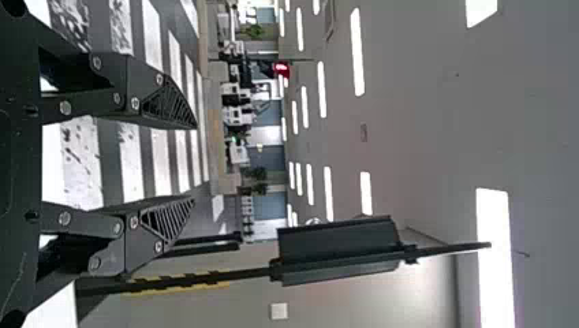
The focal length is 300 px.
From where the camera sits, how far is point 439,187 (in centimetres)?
256.2

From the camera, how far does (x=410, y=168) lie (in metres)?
3.01

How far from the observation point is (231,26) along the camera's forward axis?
754.0cm

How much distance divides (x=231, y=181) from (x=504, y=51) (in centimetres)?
538.2

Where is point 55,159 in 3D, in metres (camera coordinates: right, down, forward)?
(-0.372, -0.005, 0.463)

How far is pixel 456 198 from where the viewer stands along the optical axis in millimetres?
2347

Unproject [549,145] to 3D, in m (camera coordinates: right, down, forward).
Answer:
(1.395, -0.090, 1.575)

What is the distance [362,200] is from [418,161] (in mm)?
1634

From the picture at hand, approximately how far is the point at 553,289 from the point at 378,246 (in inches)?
38.44

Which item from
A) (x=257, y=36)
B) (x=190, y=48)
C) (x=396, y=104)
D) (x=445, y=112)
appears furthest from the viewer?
(x=257, y=36)

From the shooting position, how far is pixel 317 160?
22.454ft

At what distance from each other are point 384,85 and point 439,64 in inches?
39.38

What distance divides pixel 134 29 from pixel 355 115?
300.3 centimetres

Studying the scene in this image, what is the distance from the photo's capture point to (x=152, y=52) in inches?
123.44

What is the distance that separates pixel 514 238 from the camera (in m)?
1.82

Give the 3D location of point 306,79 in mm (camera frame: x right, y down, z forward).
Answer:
(404, -2040, 7311)

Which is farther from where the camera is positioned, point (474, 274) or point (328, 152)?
point (328, 152)

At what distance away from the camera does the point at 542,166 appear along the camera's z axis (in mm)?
1621

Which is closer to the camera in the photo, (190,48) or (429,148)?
(429,148)

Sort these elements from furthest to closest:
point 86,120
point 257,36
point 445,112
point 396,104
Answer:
point 257,36, point 396,104, point 445,112, point 86,120

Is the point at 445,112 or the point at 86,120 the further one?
the point at 445,112

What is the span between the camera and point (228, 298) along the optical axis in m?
2.17

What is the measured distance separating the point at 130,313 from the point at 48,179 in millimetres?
2099
